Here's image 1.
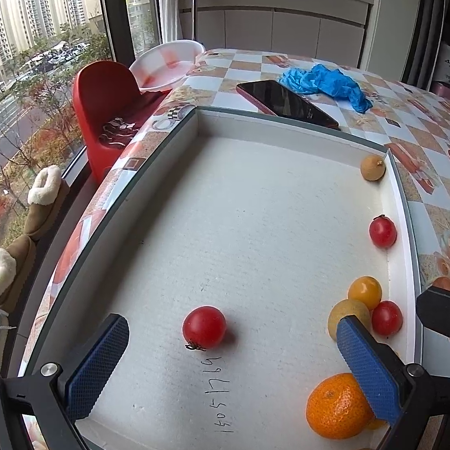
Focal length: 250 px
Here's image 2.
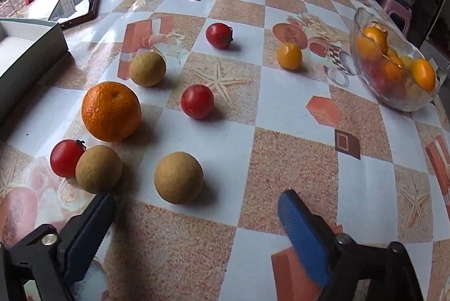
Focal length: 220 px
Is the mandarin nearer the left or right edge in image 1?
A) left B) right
B)
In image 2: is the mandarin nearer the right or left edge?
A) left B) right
A)
